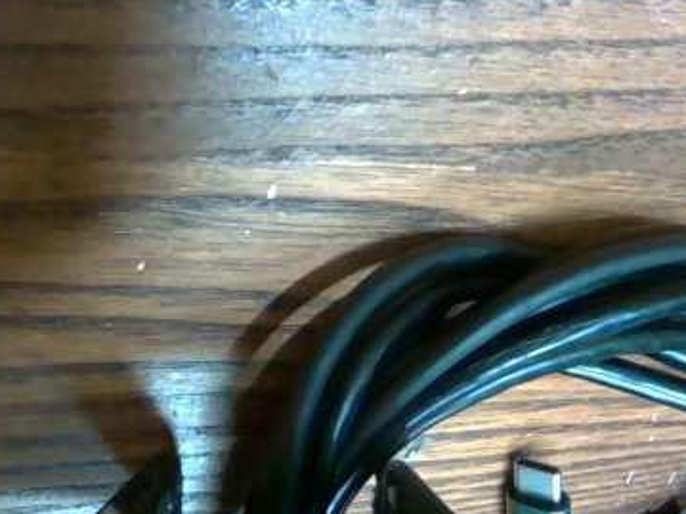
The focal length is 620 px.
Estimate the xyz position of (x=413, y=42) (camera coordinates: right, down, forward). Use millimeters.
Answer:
(9, -27, 81)

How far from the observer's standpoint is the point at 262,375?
92 millimetres

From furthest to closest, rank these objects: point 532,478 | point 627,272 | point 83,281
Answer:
point 532,478, point 627,272, point 83,281

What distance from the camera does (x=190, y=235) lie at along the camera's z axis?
80mm

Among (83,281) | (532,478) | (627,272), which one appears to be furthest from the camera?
(532,478)

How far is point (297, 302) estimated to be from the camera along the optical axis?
0.294 feet

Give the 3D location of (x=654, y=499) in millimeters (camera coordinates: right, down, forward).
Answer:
(68, 54, 142)

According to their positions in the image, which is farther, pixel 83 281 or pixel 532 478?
pixel 532 478

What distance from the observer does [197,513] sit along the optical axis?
0.322ft

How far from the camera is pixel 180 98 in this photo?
0.238ft

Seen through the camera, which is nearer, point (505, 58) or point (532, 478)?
point (505, 58)

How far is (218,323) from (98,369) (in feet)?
0.06

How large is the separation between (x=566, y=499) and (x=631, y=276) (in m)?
0.05

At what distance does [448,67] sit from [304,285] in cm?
3.5

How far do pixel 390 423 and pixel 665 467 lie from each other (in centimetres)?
7.9

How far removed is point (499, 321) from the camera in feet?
0.31

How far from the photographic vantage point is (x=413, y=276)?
0.09 metres

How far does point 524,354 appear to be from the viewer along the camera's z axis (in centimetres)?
9.8

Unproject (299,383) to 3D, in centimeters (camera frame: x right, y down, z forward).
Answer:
(-0.7, 1.9, 9.1)

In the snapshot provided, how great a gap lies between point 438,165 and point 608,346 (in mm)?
42

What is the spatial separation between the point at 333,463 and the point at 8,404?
4.7cm

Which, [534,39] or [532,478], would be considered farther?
[532,478]

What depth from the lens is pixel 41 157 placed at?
69mm
